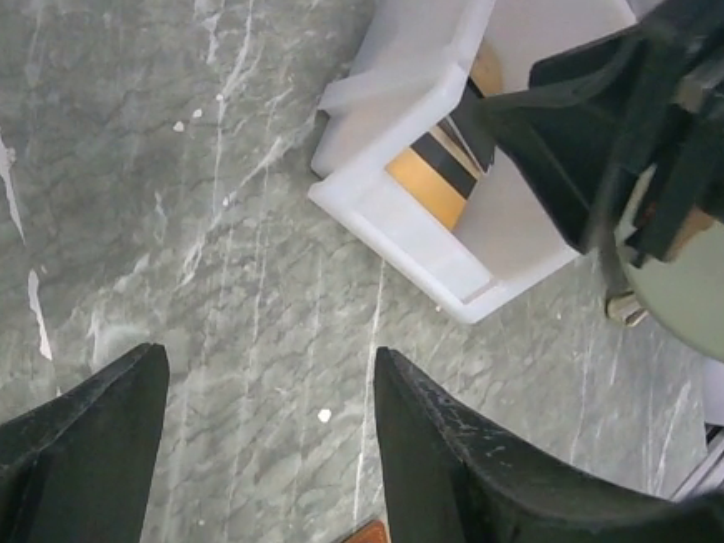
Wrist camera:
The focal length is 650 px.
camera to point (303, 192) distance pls approximately 29.7 cm
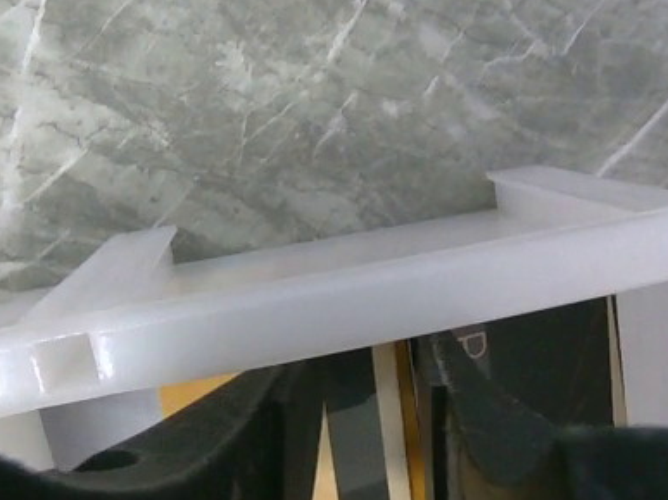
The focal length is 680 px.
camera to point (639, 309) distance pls approximately 15.8 cm
